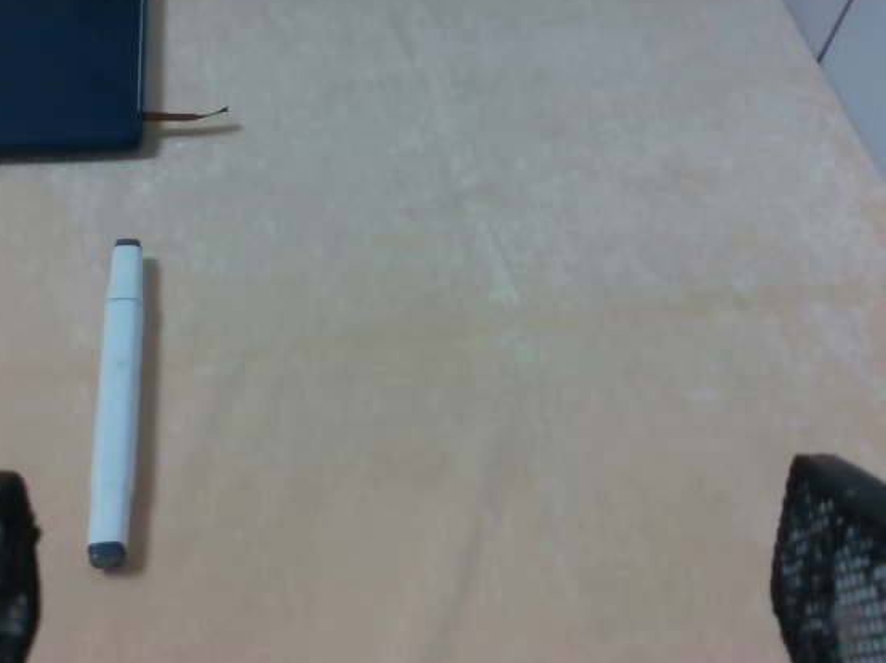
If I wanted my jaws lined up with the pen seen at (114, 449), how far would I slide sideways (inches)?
4.0 inches left, roughly.
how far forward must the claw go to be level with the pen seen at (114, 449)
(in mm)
About 223 millimeters.
